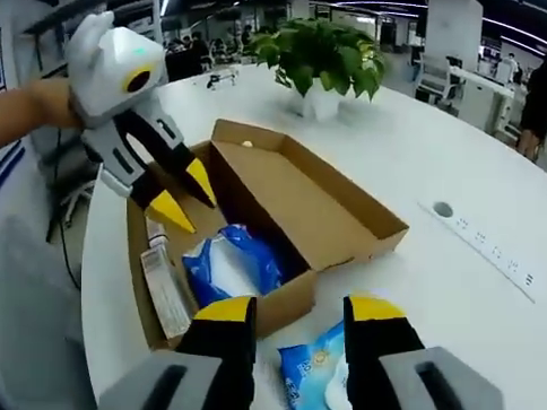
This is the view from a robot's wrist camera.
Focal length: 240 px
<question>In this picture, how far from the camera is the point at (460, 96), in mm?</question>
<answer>Maybe 2072 mm.</answer>
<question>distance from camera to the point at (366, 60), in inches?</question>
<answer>That's 19.5 in.</answer>
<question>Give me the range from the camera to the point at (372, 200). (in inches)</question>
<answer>Roughly 12.1 in from the viewpoint.</answer>
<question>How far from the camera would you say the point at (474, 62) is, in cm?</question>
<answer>It's about 287.2 cm away.</answer>
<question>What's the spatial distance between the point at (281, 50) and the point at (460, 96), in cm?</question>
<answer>I get 295.1 cm.</answer>
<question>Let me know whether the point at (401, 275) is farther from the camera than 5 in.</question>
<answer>yes</answer>
